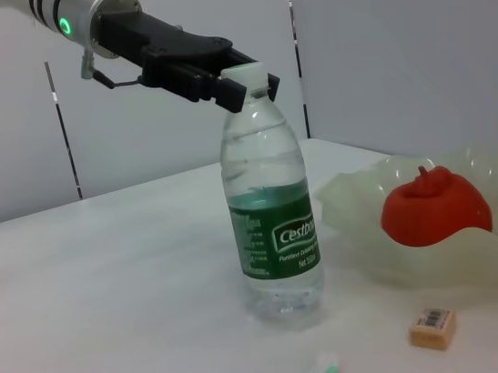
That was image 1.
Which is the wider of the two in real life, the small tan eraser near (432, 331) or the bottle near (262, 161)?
the bottle

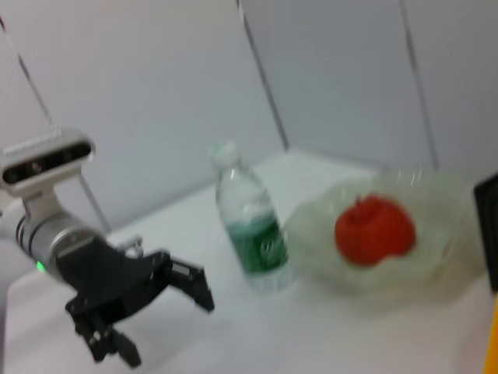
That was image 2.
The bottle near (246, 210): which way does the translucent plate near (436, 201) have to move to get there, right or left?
left

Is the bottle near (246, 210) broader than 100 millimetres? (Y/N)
N

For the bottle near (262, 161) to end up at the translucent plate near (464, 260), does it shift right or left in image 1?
right

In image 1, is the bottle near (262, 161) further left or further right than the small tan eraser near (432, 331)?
left

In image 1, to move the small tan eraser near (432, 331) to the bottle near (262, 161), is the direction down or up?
up

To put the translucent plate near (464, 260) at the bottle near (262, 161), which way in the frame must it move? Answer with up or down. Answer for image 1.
up

